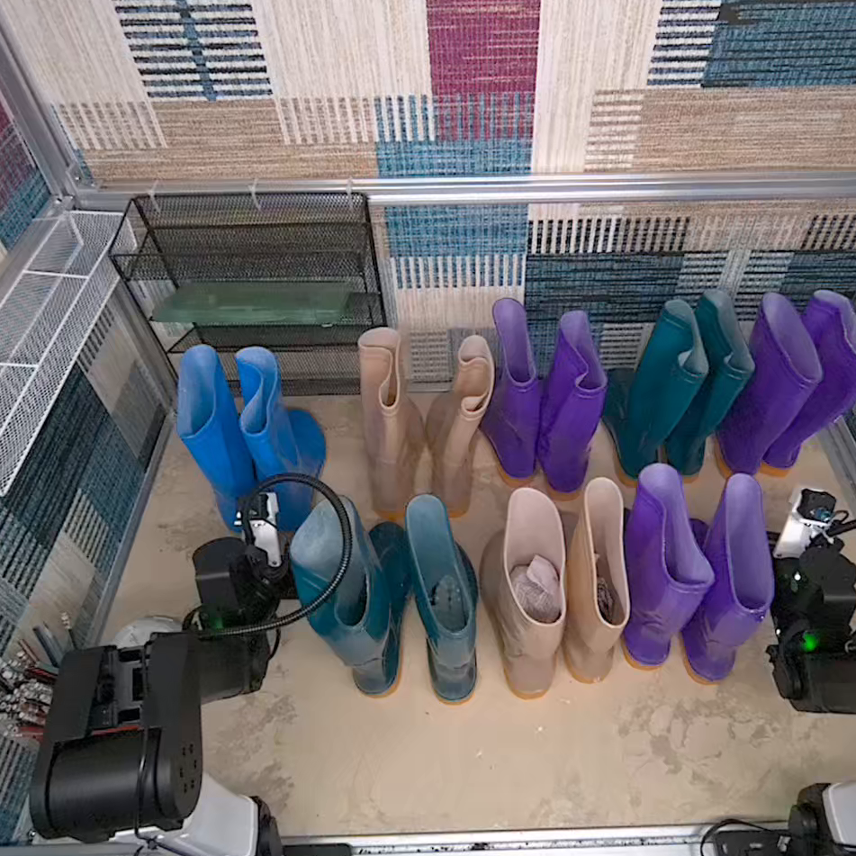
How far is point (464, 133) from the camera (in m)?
0.913
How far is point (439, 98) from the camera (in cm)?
87.8
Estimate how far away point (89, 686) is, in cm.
48.5
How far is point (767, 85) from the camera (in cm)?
87.4
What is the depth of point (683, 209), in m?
1.019
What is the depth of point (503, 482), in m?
1.092
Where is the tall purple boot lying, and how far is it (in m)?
(848, 358), 0.899 m
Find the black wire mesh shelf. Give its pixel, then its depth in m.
(298, 277), 1.096 m
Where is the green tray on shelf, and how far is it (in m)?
(195, 302), 0.997 m
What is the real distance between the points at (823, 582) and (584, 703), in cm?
33.4
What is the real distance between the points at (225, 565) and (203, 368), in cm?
32.9
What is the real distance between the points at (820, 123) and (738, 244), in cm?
20.1
